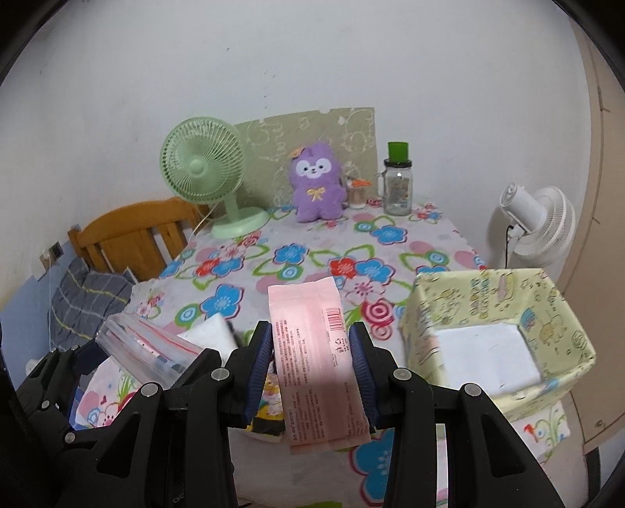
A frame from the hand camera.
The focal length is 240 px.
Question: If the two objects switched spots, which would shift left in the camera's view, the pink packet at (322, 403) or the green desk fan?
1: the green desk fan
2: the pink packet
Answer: 2: the pink packet

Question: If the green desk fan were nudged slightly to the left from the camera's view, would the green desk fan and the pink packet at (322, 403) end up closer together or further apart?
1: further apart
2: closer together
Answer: 1: further apart

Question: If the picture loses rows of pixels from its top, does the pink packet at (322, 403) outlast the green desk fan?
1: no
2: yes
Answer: 2: yes

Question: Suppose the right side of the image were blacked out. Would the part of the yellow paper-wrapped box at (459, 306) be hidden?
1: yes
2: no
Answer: 1: yes

